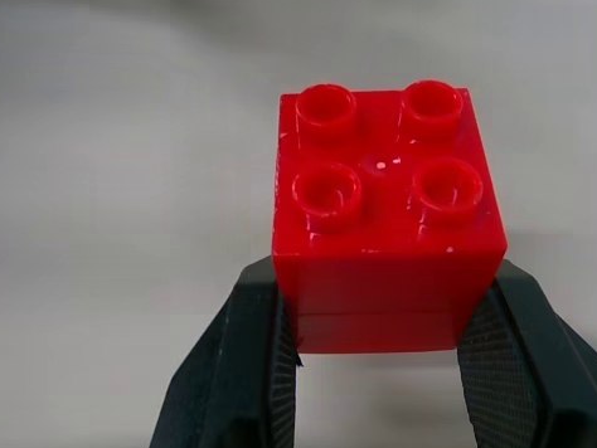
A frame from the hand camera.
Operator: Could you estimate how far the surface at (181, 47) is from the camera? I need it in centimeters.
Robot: Around 19.1cm.
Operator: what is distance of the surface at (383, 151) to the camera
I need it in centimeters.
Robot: Depth: 7.5cm.
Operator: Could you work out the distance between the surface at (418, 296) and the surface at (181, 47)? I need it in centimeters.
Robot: About 15.4cm apart.
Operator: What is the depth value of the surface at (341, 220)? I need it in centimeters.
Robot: Estimated at 6.7cm.
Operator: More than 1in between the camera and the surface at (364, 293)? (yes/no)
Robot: yes
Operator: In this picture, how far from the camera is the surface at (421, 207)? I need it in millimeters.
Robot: Estimated at 66mm.
